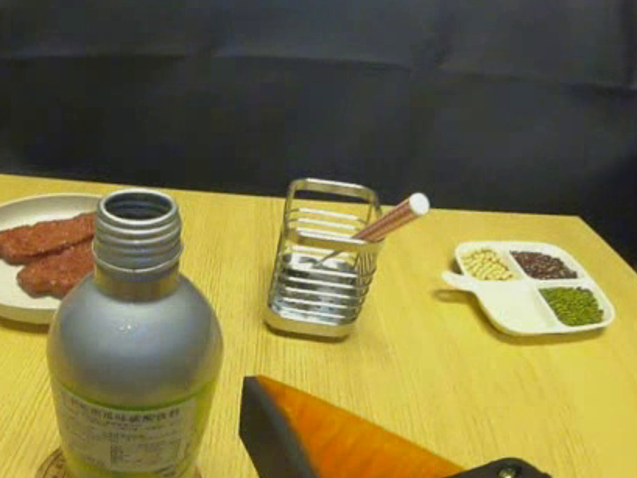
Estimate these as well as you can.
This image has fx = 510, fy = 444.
Q1. Need the closer of pixel (173,458) and the silver bottle at pixel (134,357) to the camera.
[A] pixel (173,458) [B] the silver bottle at pixel (134,357)
A1. B

Q2. Distance of pixel (187,70) from the lens?
[A] 0.305 meters [B] 1.337 meters [C] 0.638 meters [D] 0.146 meters
A2. C

Q3. Would you say the wooden table at pixel (516,404) sits under 0.2 meters away from the camera?
[A] Yes [B] No
A3. B

Q4. Which lies at the greater depth: pixel (111,463) or pixel (136,111)?
[A] pixel (111,463) [B] pixel (136,111)
A4. B

